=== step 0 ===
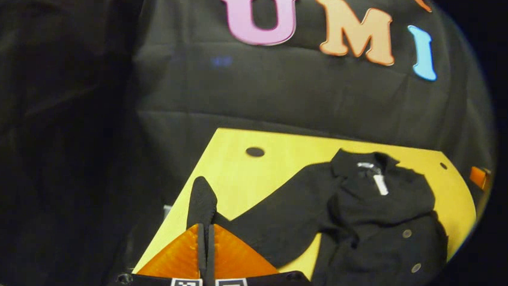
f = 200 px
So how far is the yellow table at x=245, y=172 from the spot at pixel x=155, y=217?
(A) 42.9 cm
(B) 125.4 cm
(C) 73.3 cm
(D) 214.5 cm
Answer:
(C) 73.3 cm
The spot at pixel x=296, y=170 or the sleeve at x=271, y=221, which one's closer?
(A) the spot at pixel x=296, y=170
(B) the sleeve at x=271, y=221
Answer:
(B) the sleeve at x=271, y=221
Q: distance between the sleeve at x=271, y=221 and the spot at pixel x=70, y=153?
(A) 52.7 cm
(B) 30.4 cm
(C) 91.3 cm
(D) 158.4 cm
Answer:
(A) 52.7 cm
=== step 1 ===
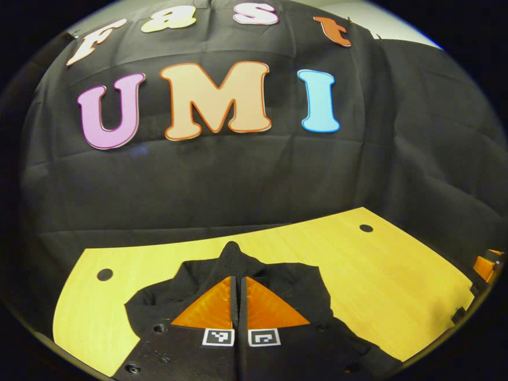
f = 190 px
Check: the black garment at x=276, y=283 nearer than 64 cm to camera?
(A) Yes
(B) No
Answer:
(A) Yes
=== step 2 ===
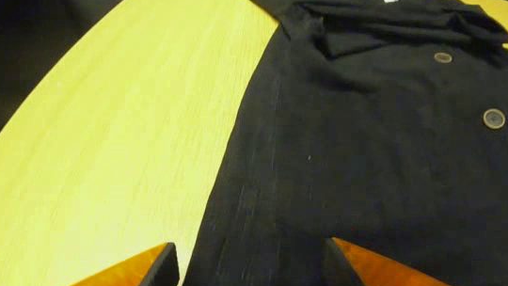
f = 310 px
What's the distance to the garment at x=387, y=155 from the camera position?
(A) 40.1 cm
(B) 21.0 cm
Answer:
(B) 21.0 cm
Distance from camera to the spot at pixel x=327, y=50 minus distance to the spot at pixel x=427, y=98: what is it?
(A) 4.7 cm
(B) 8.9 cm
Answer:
(A) 4.7 cm
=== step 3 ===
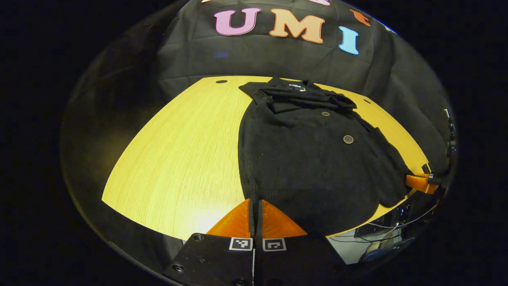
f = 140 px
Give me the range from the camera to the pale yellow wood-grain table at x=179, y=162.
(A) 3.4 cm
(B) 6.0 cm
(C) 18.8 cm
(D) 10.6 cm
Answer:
(C) 18.8 cm
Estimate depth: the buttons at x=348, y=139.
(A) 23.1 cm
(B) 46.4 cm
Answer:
(A) 23.1 cm
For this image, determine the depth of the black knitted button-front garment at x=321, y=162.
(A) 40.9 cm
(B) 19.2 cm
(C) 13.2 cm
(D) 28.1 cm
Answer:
(B) 19.2 cm
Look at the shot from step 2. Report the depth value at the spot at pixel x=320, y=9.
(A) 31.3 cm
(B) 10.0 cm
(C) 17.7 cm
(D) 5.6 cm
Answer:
(A) 31.3 cm
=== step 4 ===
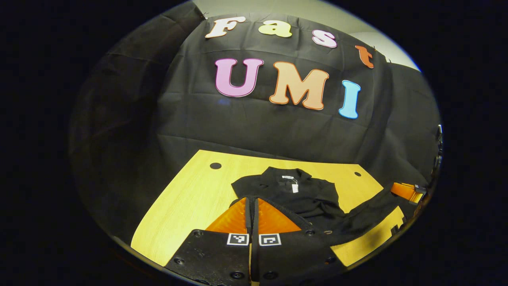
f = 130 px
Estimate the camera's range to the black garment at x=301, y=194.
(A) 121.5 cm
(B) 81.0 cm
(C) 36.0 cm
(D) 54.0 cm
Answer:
(C) 36.0 cm
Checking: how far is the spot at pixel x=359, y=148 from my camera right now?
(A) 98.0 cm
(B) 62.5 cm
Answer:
(B) 62.5 cm
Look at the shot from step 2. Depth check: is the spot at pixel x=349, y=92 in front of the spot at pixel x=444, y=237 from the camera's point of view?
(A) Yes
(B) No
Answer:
(B) No
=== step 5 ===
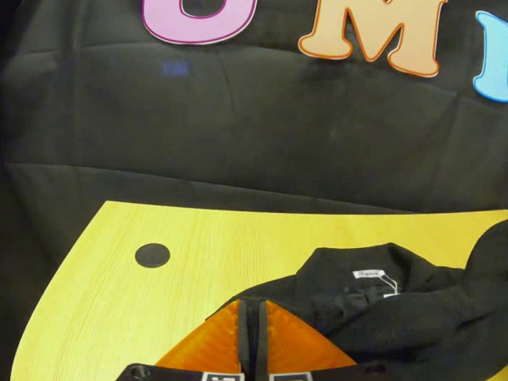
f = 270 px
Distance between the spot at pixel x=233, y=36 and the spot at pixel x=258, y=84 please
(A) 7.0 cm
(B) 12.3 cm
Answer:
(B) 12.3 cm
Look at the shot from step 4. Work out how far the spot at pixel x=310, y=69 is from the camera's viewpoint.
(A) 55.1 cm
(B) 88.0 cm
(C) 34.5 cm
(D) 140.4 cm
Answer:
(A) 55.1 cm
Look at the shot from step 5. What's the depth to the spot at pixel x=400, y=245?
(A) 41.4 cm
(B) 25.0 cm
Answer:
(A) 41.4 cm
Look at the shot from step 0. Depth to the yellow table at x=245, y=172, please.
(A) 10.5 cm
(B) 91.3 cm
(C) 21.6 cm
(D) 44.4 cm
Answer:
(D) 44.4 cm
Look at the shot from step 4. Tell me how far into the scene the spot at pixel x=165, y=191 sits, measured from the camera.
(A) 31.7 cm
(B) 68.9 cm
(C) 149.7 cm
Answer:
(A) 31.7 cm
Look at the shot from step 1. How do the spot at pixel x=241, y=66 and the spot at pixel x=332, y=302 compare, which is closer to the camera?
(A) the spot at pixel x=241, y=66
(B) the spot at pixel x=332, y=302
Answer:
(B) the spot at pixel x=332, y=302
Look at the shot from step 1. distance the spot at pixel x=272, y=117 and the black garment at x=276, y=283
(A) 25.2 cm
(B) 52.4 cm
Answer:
(B) 52.4 cm
